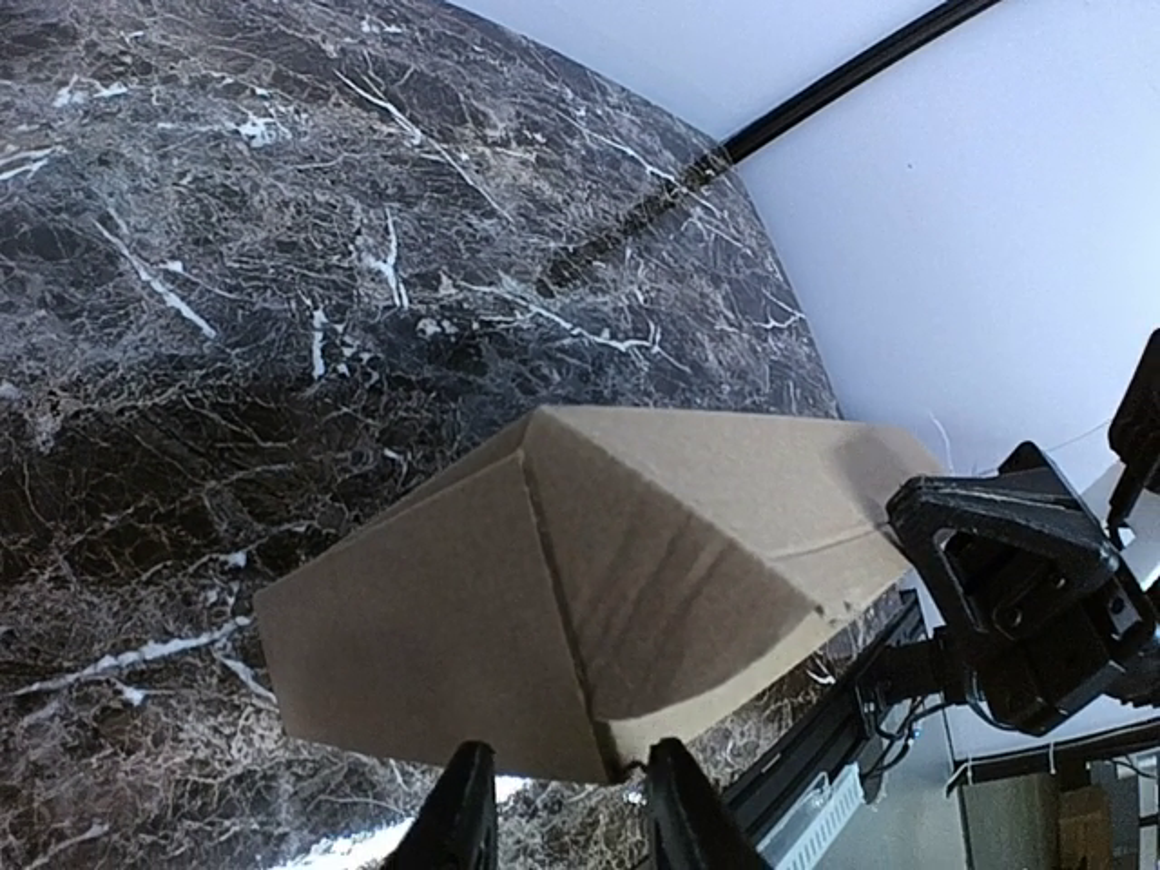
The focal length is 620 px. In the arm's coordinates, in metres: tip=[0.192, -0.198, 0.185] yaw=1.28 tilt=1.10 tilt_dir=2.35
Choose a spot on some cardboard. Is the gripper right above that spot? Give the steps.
Cardboard: pixel (606, 579)
Where the gripper would land: (402, 753)
Offset right in the picture ≈ -0.002 m
Offset up in the picture ≈ 0.031 m
Picture right, in the arm's axes = (cos(yaw), sin(yaw)) = (cos(1.28), sin(1.28)) = (0.287, 0.958)
Picture up, in the arm's axes = (-sin(yaw), cos(yaw)) = (-0.958, 0.287)
Move = offset right × picture right + offset up × picture up = -0.002 × (0.287, 0.958) + 0.031 × (-0.958, 0.287) = (-0.030, 0.007) m
Goal = tip + move = (0.192, -0.198) + (-0.030, 0.007) = (0.162, -0.191) m
Length of the move = √((-0.030)² + 0.007²) = 0.031 m
Lined up (within 0.02 m)? 0.031 ≥ 0.02, so no
